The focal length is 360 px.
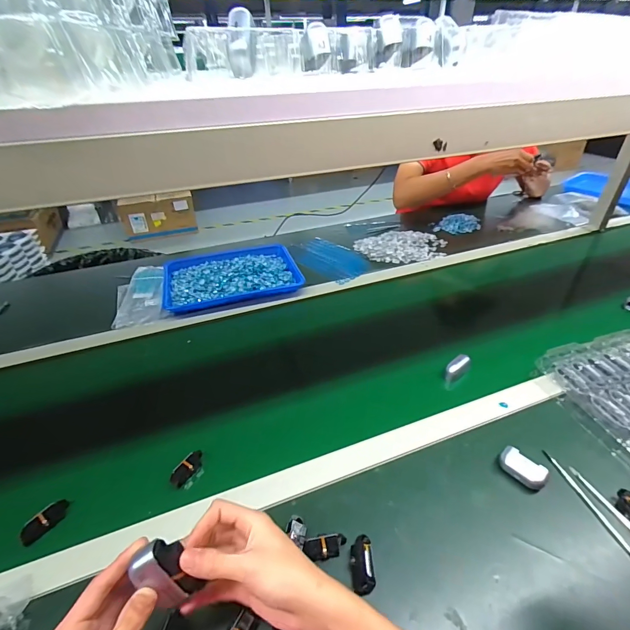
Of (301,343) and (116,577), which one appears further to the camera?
(301,343)

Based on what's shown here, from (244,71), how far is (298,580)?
0.470m

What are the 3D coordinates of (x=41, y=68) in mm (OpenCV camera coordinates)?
(-189, -170, 251)

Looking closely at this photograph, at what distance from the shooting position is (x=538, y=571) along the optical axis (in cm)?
42.4

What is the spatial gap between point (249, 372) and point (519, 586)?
0.570m

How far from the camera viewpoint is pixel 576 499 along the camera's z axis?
48.0 centimetres

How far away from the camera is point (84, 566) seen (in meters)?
0.422

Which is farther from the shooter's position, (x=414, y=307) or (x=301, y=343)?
(x=414, y=307)

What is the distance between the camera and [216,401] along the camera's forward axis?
0.730 meters

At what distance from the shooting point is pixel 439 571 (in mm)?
421

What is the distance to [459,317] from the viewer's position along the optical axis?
1.362 m

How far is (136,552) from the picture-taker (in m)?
0.309

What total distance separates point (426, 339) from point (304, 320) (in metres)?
0.603

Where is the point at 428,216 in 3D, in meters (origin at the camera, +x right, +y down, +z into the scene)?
(0.431, -0.375, 1.374)

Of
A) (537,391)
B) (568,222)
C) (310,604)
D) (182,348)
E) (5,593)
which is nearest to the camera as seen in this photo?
(310,604)

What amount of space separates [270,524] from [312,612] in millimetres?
77

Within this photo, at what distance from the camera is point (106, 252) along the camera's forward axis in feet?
4.913

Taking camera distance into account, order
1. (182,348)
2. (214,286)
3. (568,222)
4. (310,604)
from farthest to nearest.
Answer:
(568,222)
(214,286)
(182,348)
(310,604)

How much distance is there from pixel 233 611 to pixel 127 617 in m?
0.130

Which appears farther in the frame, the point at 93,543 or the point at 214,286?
the point at 214,286

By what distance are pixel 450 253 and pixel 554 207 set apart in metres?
0.567

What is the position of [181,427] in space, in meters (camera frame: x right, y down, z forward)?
(-0.243, 0.206, 0.661)

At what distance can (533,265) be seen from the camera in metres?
1.280
